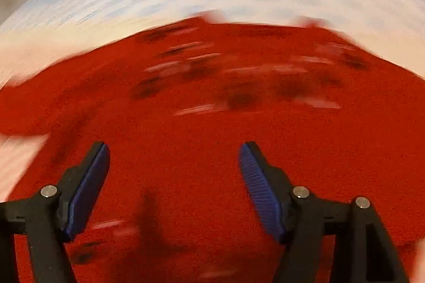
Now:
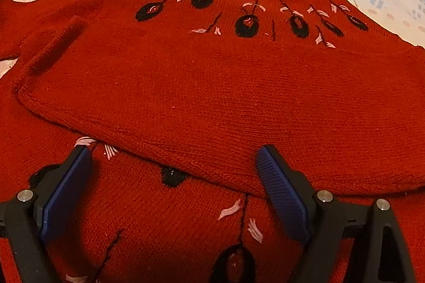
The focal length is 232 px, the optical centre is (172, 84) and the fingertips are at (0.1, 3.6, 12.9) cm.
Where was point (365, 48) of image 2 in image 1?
[364, 93]
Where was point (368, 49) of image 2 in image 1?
[367, 94]
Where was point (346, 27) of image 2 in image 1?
[345, 74]
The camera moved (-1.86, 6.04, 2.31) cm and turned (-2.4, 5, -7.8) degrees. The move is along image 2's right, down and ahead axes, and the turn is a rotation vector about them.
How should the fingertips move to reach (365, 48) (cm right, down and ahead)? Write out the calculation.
Same point in image 1: (364, 93)
Lens distortion: too large to triangulate
Depth by eye ≈ 15.8 cm
Right of the camera ≈ 18.0 cm
Down from the camera ≈ -3.4 cm
Offset = (right, down, depth) - fingertips = (18.0, -3.4, 15.8) - (0.1, 3.6, 12.9) = (17.9, -7.0, 2.9) cm
Between the fingers? no
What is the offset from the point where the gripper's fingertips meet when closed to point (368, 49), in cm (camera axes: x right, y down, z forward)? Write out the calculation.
Same point in image 1: (367, 94)
Lens distortion: too large to triangulate
Depth by eye ≈ 15.7 cm
Right of the camera ≈ 18.3 cm
Down from the camera ≈ -3.3 cm
Offset = (right, down, depth) - fingertips = (18.3, -3.3, 15.7) - (0.1, 3.6, 12.9) = (18.2, -6.9, 2.8) cm
Between the fingers? no
